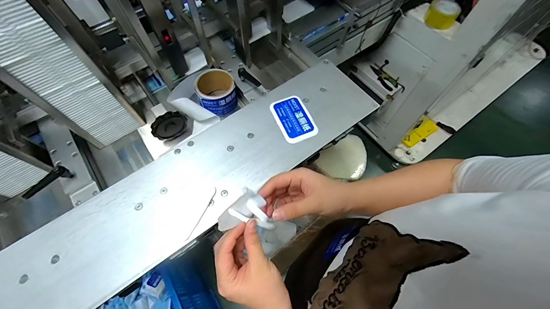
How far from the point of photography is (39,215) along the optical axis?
49.4 centimetres

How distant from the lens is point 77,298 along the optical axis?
0.404 metres

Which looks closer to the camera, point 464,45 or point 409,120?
point 464,45

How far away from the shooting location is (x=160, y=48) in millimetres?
572

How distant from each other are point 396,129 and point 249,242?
1.237 m

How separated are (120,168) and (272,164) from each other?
33.2cm

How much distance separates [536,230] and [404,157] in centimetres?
129.7

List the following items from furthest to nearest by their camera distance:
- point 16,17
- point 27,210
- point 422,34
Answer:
point 422,34, point 27,210, point 16,17

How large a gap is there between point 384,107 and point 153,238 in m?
1.081

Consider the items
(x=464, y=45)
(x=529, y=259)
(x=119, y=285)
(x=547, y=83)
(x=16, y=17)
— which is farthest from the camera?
(x=547, y=83)

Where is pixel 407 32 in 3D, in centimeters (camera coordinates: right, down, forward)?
(49.6, -45.8, 94.1)

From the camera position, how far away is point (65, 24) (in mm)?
466

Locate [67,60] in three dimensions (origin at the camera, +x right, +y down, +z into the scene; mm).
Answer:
(-329, -149, 398)

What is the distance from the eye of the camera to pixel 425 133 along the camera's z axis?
4.585 ft

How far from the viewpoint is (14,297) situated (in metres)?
0.396

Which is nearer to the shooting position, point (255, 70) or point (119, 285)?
point (119, 285)

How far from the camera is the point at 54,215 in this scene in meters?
0.496

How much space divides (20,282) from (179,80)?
50.1 centimetres

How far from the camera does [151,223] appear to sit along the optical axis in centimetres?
45.3

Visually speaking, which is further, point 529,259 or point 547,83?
point 547,83

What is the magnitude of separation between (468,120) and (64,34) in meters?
1.829

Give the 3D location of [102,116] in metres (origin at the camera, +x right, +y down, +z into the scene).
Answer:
(-0.349, -0.077, 0.510)

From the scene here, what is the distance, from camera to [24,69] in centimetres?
37.6
